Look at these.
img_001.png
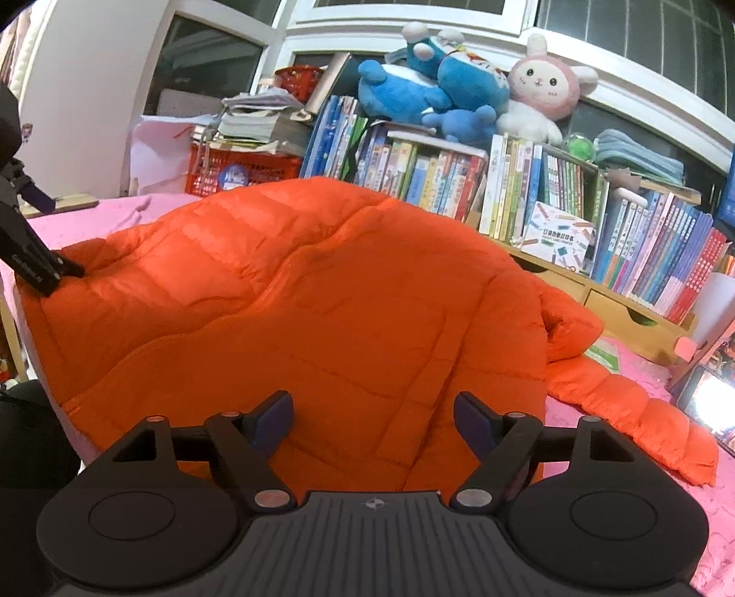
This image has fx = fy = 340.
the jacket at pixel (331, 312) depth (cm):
24.0
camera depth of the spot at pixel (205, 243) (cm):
27.8
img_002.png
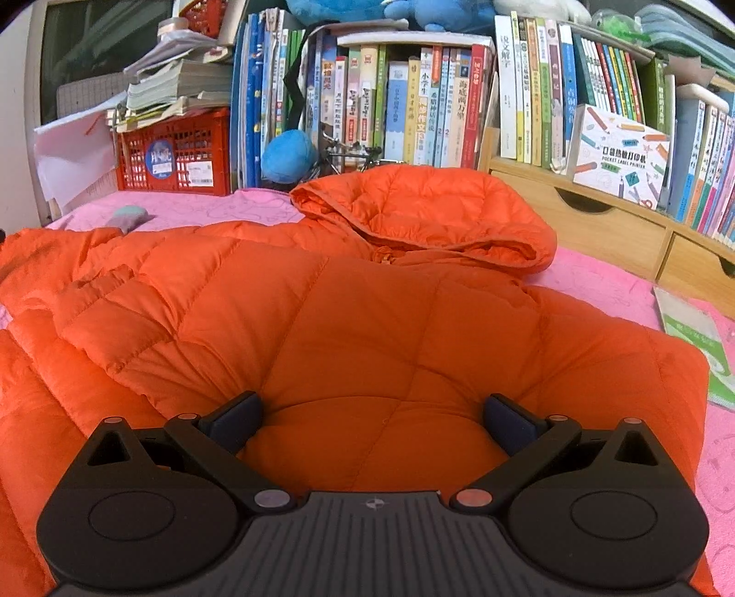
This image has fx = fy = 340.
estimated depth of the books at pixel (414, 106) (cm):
38.7
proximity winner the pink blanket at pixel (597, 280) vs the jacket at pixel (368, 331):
jacket
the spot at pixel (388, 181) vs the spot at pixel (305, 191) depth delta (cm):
7.2
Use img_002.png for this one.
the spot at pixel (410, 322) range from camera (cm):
17.5
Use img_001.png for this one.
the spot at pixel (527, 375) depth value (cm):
20.2
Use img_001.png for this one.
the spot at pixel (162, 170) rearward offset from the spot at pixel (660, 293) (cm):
20.6
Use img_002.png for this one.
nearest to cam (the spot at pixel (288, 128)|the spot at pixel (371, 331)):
spot at pixel (371, 331)
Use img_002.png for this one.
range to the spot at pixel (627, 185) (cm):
28.9
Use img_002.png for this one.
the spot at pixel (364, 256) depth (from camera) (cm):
24.6
